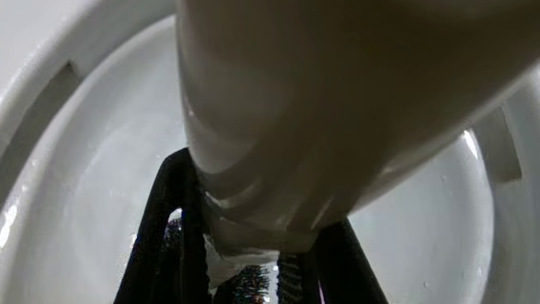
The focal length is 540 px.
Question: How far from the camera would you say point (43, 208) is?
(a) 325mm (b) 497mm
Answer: a

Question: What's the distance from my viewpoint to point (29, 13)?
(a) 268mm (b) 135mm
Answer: a

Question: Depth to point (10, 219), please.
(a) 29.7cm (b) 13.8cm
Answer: a

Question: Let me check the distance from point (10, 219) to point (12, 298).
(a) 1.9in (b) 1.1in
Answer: a

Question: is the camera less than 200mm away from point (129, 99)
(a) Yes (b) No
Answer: b

